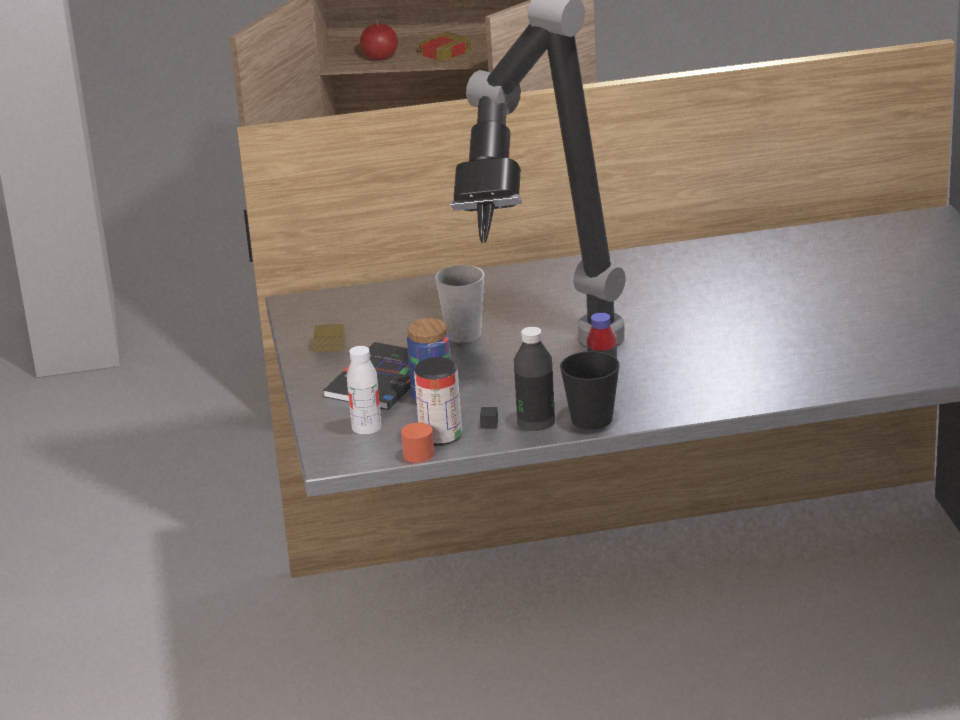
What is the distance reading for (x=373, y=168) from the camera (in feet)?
12.560

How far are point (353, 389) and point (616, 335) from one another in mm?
483

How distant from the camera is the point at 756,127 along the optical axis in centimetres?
392.8

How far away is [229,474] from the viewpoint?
4544mm

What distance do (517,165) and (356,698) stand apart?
3.510 ft

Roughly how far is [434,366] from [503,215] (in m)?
0.670

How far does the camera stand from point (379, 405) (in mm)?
3388

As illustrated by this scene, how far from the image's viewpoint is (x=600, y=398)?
130.97 inches

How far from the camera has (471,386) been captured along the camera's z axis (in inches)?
137.89

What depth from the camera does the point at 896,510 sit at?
4.275m

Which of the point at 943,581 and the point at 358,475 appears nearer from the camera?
the point at 358,475

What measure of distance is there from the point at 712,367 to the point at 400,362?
50.7cm

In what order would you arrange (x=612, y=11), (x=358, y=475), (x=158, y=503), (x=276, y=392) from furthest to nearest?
(x=612, y=11) > (x=158, y=503) > (x=276, y=392) > (x=358, y=475)

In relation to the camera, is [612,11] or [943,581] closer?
[943,581]

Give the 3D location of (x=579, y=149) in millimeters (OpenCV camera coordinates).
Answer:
(155, -328, 3395)

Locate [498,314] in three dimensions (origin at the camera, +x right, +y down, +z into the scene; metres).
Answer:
(0.032, -0.078, 3.718)

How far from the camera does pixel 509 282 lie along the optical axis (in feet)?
12.540
